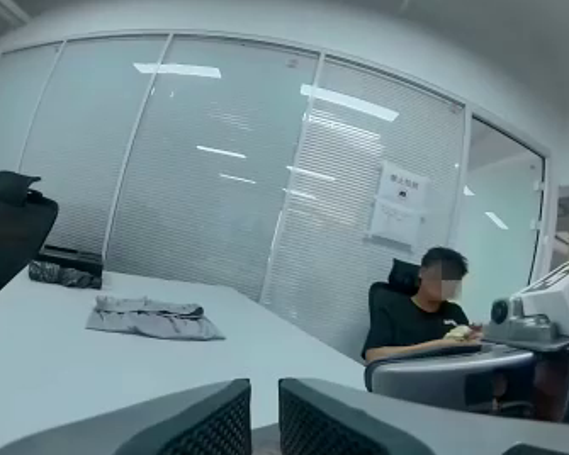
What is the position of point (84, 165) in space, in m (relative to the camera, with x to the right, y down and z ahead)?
(-1.388, -0.474, 1.489)

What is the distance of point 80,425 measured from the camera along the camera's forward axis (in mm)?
49

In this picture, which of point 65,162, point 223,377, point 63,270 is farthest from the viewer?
point 65,162

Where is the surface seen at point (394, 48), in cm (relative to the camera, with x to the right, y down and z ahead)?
(80.1, -128.8, 162.0)

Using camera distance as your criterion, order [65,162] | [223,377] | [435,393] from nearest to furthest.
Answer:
[435,393] < [223,377] < [65,162]

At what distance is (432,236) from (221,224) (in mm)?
1322

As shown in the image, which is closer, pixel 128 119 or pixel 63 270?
pixel 63 270

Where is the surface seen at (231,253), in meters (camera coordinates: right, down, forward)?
(-0.312, 0.155, 1.493)

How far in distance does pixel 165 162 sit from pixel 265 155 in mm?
636

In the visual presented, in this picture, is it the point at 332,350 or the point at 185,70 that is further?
the point at 185,70

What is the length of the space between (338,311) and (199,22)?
2.215 meters

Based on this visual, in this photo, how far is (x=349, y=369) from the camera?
2.179 feet

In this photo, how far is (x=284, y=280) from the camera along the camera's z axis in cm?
149.3

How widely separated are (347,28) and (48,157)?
238.4 cm

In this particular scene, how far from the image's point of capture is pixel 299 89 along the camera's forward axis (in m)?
1.576

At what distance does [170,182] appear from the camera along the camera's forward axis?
1511 mm

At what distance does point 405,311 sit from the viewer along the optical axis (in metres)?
1.177

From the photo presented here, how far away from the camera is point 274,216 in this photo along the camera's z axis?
1519 mm

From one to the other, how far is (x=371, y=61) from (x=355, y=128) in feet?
1.671

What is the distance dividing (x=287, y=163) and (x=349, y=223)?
50.9 cm

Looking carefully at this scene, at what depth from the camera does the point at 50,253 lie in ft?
2.297

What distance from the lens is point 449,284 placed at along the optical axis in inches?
45.00

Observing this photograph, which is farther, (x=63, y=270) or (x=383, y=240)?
(x=383, y=240)
